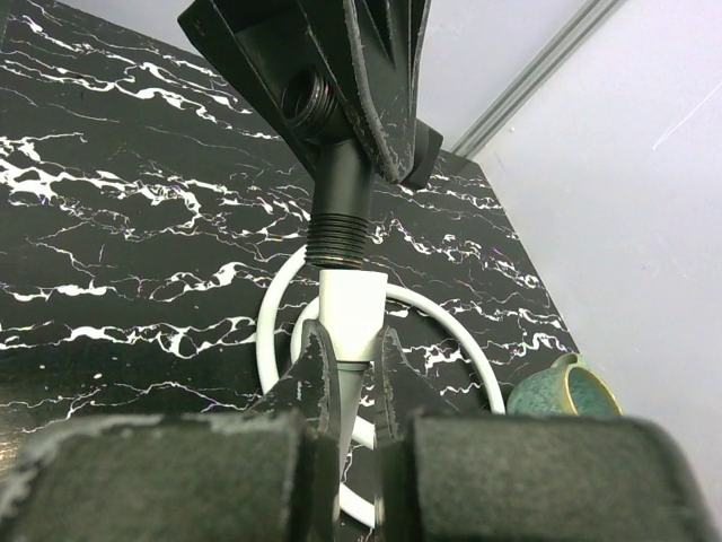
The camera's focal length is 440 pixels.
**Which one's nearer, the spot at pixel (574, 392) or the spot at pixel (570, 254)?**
spot at pixel (574, 392)

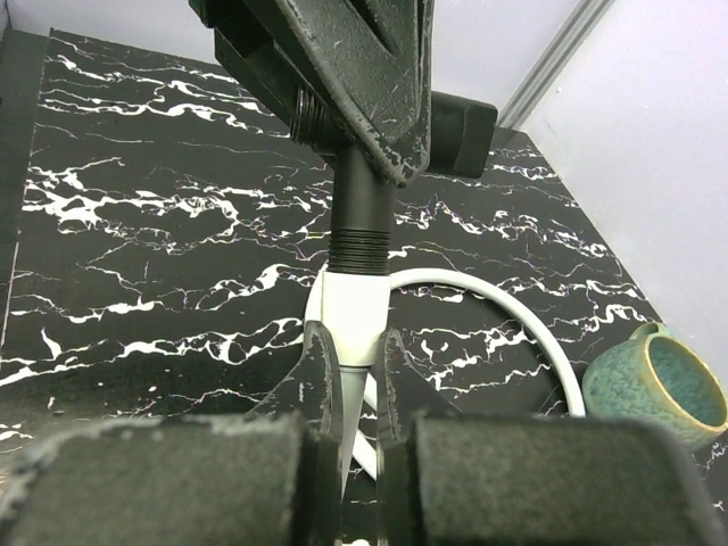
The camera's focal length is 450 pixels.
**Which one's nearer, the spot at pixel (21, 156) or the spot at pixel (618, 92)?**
spot at pixel (21, 156)

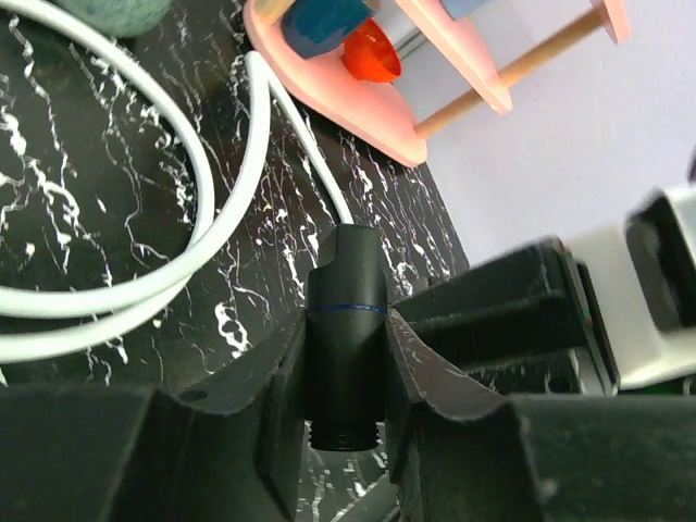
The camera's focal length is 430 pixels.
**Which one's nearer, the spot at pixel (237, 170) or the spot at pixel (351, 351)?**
spot at pixel (351, 351)

